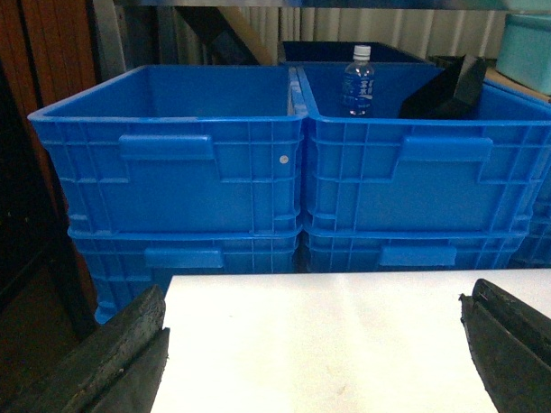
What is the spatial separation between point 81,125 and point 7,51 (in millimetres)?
549

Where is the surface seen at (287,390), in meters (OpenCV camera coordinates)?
(0.011, 0.174, 0.339)

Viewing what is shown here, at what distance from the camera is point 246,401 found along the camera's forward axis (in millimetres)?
330

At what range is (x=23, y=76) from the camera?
79.5 centimetres

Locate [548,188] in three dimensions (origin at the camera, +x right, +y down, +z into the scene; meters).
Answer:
(0.379, -0.026, 0.494)

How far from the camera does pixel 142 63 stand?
787 millimetres

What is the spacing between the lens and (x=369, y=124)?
0.404 meters

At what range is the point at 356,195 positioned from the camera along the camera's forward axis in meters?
0.454

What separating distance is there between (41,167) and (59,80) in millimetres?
199

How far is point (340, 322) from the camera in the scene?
16.33 inches

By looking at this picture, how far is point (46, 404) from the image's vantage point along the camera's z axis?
0.066m

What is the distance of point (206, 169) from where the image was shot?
1.408ft

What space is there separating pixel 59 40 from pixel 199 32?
1.532 ft

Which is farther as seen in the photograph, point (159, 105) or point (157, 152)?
point (159, 105)

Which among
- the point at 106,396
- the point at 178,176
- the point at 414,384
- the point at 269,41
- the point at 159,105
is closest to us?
the point at 106,396

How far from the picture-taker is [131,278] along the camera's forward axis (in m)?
0.511

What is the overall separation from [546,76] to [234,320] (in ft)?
1.856

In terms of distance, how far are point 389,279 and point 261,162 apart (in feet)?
0.753

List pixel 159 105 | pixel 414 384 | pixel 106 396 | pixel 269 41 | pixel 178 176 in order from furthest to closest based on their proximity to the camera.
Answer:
pixel 269 41, pixel 159 105, pixel 178 176, pixel 414 384, pixel 106 396

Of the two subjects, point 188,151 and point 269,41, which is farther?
point 269,41

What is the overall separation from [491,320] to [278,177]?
1.193 ft

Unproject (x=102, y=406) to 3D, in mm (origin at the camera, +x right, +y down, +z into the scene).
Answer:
(-36, 41, 75)

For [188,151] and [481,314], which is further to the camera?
[188,151]
